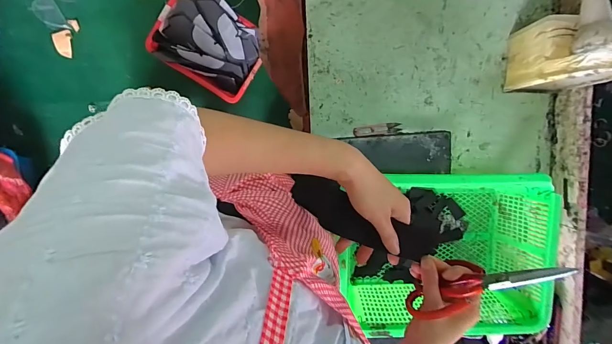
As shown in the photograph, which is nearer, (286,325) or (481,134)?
(286,325)

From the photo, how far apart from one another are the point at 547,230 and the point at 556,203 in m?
0.054

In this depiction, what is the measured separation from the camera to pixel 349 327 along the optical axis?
297 millimetres

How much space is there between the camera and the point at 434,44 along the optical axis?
0.713 metres

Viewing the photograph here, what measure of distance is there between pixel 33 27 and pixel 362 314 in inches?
65.50

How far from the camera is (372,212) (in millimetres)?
370

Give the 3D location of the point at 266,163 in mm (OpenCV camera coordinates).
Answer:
(-40, -8, 337)

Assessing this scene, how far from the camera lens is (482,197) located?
734mm

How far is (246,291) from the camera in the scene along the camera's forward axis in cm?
22.4

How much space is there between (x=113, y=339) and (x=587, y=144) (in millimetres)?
839

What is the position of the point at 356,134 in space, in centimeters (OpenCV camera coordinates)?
(10.8, -7.9, 72.3)

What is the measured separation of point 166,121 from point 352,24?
0.575m

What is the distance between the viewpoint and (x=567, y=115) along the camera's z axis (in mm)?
718

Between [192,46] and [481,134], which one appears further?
[192,46]

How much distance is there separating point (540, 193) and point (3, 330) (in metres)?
0.750

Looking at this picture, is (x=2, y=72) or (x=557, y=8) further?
(x=2, y=72)

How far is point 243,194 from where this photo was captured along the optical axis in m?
0.506

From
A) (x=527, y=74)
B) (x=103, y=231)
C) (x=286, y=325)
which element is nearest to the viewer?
(x=103, y=231)

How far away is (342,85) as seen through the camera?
0.708 metres

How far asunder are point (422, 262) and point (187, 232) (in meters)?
0.333

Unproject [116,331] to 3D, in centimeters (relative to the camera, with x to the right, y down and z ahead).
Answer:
(-7.4, 6.2, 13.2)

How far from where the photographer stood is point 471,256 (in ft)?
2.438

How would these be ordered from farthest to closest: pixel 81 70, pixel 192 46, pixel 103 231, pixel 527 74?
pixel 81 70
pixel 192 46
pixel 527 74
pixel 103 231
